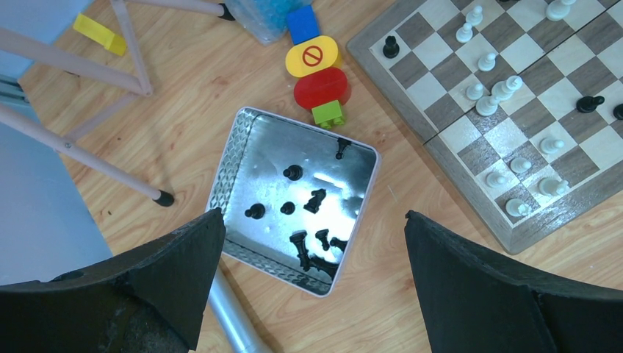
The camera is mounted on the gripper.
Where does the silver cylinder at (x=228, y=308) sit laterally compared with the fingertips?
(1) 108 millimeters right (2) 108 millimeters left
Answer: (2) 108 millimeters left
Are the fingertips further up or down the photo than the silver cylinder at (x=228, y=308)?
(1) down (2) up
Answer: (2) up
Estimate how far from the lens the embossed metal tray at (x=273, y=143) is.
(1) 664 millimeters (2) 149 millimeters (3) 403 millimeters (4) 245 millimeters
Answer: (3) 403 millimeters
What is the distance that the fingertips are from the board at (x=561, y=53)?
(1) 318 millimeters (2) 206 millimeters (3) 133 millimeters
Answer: (1) 318 millimeters
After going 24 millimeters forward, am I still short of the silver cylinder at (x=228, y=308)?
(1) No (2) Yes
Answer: (2) Yes
